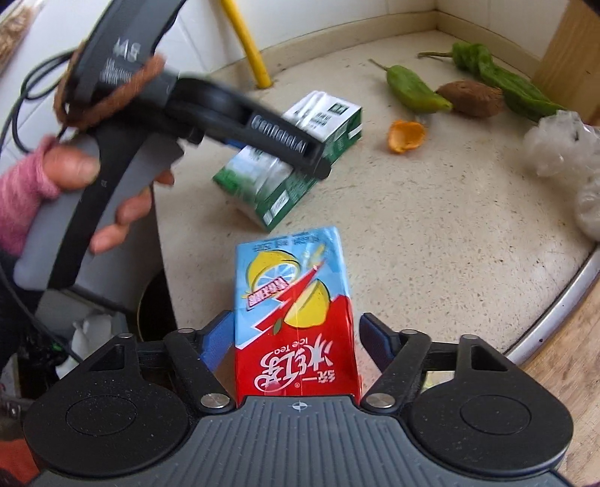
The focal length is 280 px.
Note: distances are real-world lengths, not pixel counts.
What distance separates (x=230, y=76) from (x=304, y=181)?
0.251m

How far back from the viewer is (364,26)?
0.333m

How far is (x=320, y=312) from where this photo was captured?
0.402 ft

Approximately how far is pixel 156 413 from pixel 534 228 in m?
0.262

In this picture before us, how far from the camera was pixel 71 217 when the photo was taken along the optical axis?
0.362 ft

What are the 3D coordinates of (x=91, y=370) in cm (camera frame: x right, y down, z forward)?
(-6.1, 3.4, 5.9)

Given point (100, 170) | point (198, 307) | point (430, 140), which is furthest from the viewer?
point (430, 140)

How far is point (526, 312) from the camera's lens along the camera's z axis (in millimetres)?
149

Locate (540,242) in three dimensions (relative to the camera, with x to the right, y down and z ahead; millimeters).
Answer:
(194, -10, 166)

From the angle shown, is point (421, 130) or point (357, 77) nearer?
point (421, 130)

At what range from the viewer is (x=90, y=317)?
22.69 inches

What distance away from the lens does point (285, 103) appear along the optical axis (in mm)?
308

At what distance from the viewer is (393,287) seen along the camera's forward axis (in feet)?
0.602

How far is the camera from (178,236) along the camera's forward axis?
248 millimetres

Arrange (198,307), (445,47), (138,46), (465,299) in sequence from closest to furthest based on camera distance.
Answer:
1. (138,46)
2. (465,299)
3. (198,307)
4. (445,47)

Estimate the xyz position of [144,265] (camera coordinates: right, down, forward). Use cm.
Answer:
(-35.4, 2.6, 55.9)

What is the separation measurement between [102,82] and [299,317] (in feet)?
0.440

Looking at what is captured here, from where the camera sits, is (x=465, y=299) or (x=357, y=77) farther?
(x=357, y=77)

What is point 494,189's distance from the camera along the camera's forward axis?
0.196m

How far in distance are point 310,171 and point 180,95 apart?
0.082m

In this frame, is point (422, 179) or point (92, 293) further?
point (92, 293)

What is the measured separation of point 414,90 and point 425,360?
0.275 m

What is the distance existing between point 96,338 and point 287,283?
0.674 m
